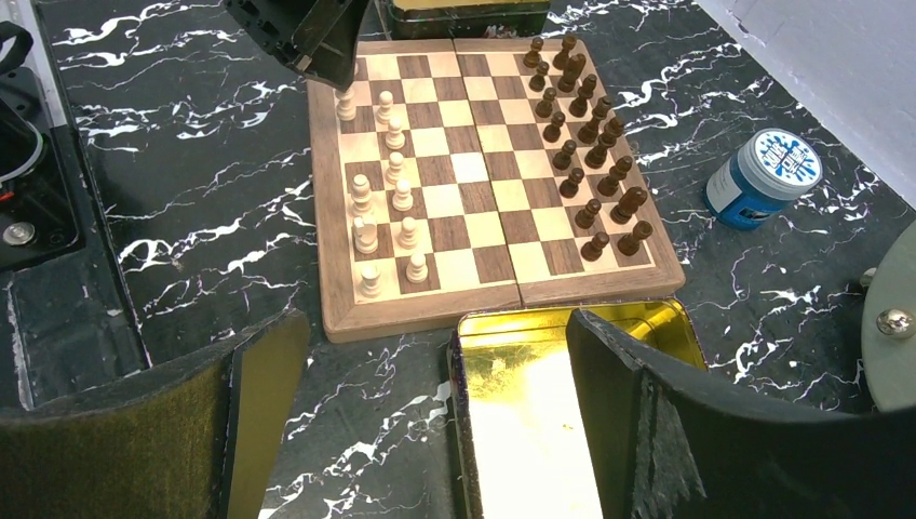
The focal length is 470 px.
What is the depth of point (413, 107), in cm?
42.1
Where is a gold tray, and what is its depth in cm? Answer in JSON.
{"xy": [523, 448], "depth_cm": 32.5}
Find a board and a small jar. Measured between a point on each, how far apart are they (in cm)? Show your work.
Board: at (500, 235), depth ≈ 37.4 cm
Small jar: at (771, 172), depth ≈ 38.7 cm
Gap across the image ≈ 23.4 cm
Depth gap = 38.7 − 37.4 = 1.3 cm
Distance = √(gap across the image² + depth gap²) = √(23.4² + 1.3²) = 23.4 cm
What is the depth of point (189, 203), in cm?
37.8
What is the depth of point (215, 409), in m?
0.092
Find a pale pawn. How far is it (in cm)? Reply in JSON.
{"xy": [395, 140], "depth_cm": 39.3}
